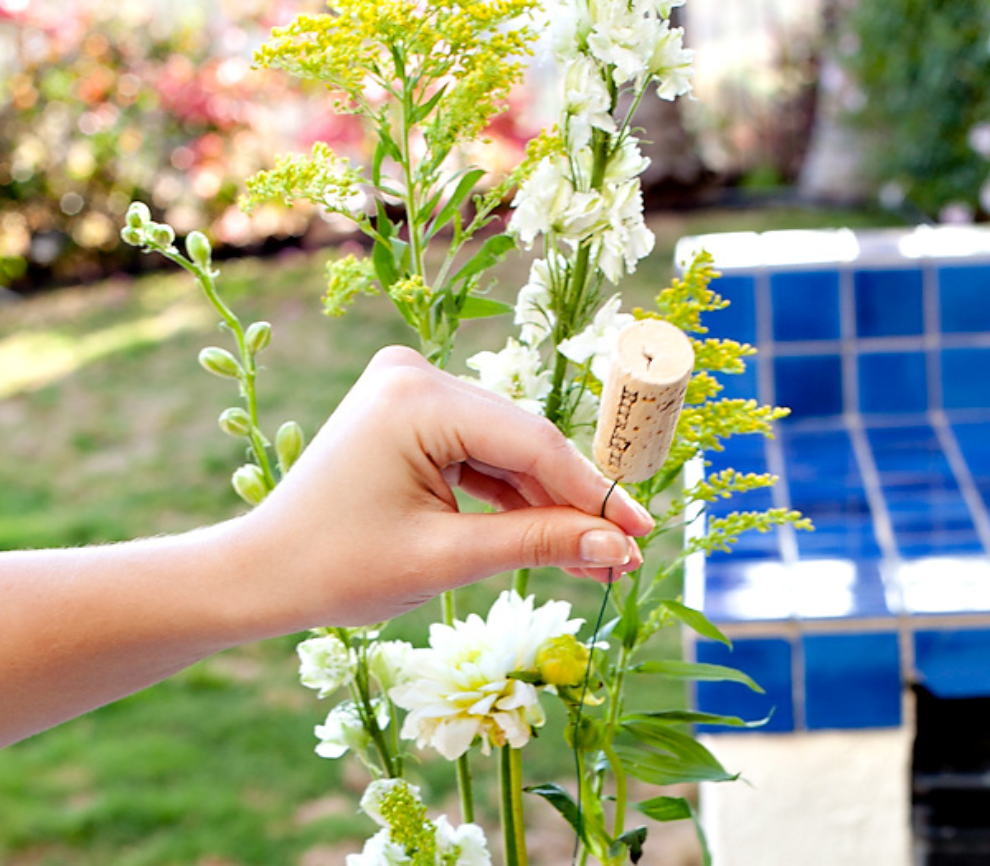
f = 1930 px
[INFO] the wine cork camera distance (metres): 0.55
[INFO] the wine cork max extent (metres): 0.05
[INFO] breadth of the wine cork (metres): 0.02
